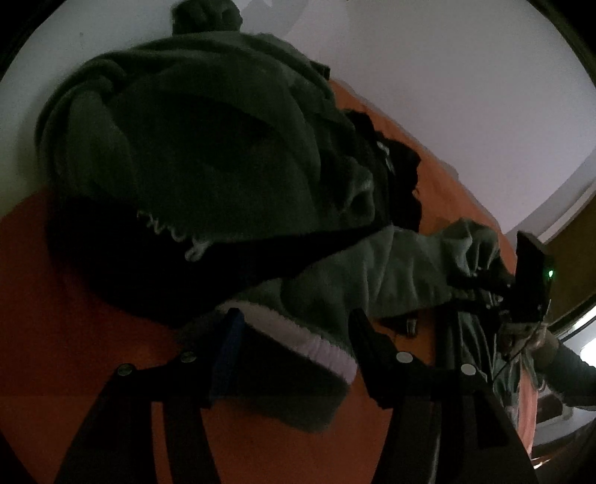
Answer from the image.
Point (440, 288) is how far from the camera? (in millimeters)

250 millimetres

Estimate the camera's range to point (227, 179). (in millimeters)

163 millimetres

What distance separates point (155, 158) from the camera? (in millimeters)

130 millimetres

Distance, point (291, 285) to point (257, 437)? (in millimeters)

134 millimetres

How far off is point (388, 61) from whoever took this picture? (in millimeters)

698 millimetres

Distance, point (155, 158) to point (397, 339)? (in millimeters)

304 millimetres

